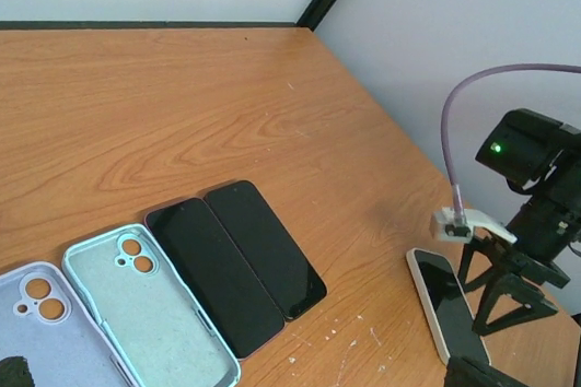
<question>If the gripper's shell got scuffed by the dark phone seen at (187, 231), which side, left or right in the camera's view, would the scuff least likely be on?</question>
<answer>Right.</answer>
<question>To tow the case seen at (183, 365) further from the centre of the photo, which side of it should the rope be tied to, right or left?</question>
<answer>Left.</answer>
